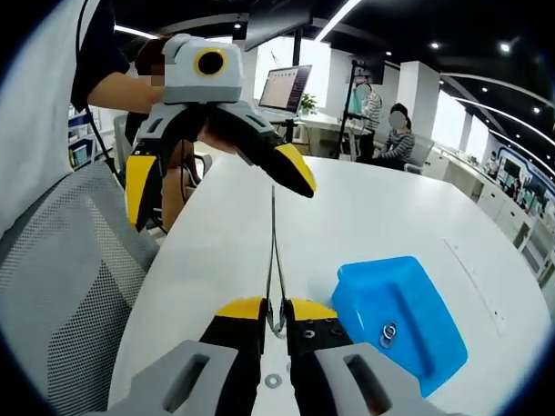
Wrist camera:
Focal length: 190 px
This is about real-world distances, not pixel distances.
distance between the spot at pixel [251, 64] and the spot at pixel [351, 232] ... 447.4 centimeters
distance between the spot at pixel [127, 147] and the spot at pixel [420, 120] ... 465.9 centimeters
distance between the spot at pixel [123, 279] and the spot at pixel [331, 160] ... 69.3 centimeters
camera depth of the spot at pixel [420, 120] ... 289.8 centimeters
